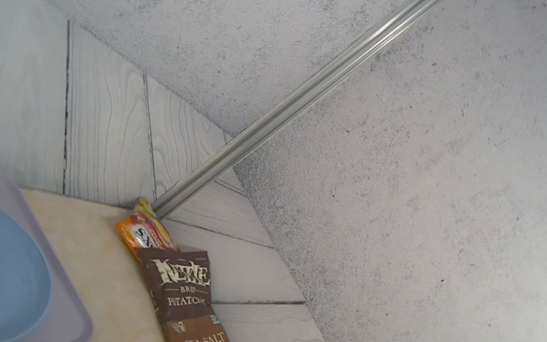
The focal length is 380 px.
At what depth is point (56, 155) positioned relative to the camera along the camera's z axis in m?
0.62

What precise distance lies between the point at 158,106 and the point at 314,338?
0.61 m

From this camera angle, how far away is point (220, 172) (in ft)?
2.54

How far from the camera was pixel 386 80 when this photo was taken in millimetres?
877

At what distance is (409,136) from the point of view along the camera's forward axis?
0.83 meters

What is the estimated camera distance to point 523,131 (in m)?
0.74

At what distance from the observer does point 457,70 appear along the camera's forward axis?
817 mm

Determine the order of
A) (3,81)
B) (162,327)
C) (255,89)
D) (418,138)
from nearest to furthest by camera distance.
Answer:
(3,81)
(162,327)
(418,138)
(255,89)

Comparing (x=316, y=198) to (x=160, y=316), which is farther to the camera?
(x=316, y=198)

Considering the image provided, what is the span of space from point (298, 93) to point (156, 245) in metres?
0.38

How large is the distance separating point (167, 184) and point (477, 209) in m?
0.65

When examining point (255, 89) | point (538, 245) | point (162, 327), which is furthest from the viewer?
point (255, 89)

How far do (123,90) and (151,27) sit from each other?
116mm

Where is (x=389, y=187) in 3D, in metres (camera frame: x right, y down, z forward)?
(0.267, 0.038, 0.835)

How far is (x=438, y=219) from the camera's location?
77.6 cm

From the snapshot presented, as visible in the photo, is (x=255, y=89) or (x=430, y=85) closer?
(x=430, y=85)

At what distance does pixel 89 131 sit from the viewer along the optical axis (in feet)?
2.21

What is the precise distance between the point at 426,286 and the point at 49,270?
0.68 meters

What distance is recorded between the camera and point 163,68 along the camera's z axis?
0.83 metres

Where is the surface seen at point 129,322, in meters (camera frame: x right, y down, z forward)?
(-0.223, 0.224, 0.587)

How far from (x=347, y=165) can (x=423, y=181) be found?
0.18 metres

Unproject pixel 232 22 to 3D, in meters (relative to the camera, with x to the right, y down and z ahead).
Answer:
(-0.071, -0.260, 0.796)

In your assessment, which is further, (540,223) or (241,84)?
(241,84)
